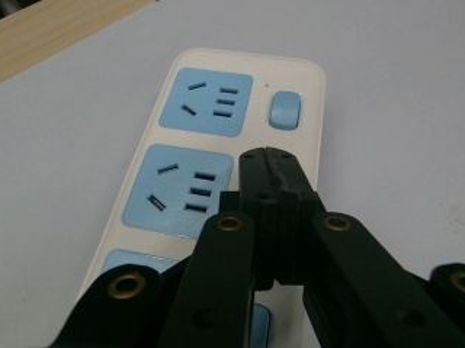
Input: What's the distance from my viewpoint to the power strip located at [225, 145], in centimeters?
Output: 12.2 cm
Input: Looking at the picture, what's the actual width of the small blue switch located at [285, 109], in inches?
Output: 0.5 in
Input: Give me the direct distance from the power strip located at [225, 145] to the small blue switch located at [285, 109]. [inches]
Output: 1.1 in
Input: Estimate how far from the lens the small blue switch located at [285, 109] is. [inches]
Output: 5.0 in
